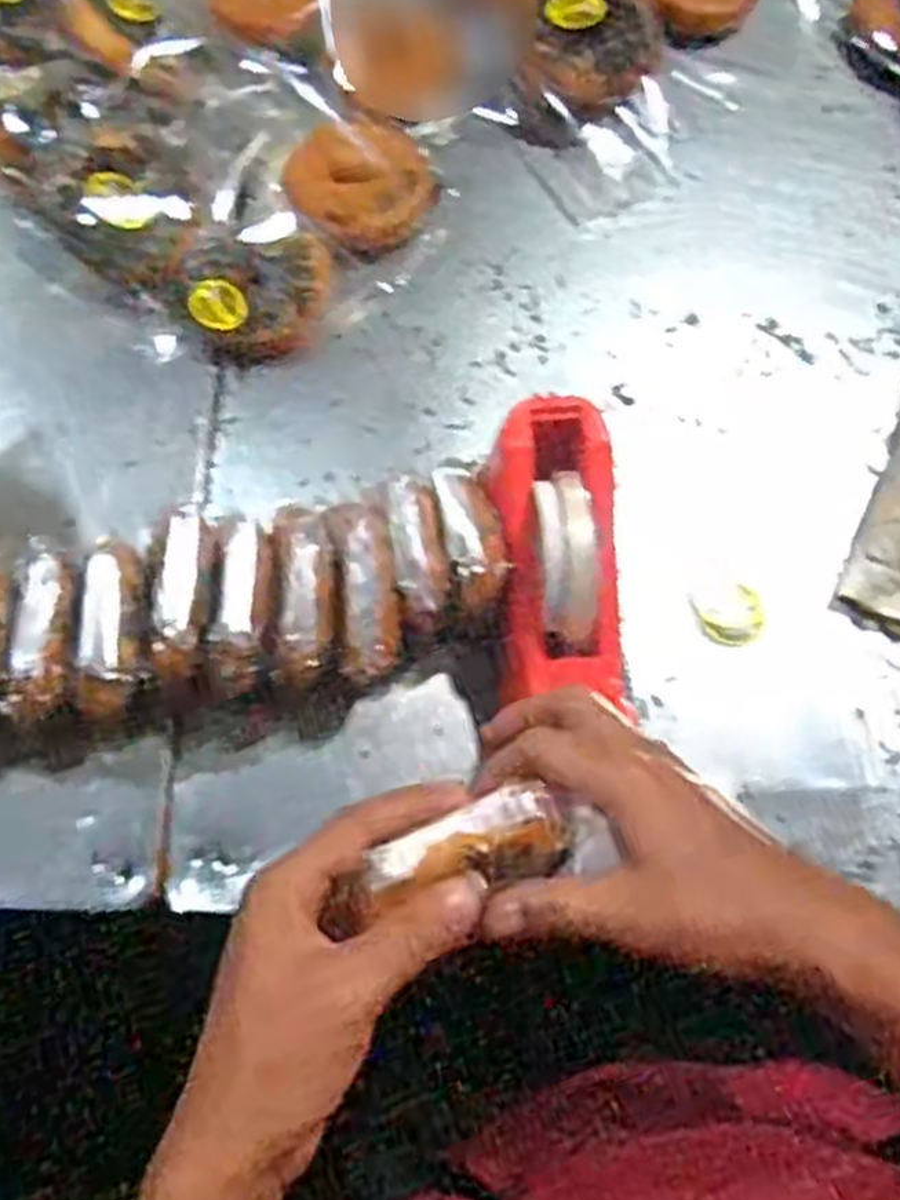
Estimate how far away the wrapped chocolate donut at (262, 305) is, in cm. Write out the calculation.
Edges: (172, 295), (331, 295)
True size ~ 10.8 cm
Apparent size = 331 - 172 = 159 px
Focal length ~ 1080 px
Depth = focal length * true size / apparent size = 1080 * 10.8 / 159 = 73.4 cm
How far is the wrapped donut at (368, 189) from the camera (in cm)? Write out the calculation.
Edges: (308, 133), (416, 233)
True size ~ 10.3 cm
Apparent size = sqrt((416 - 308)**2 + (233 - 133)**2) = 147 px
Depth = focal length * true size / apparent size = 1080 * 10.3 / 147 = 75.7 cm
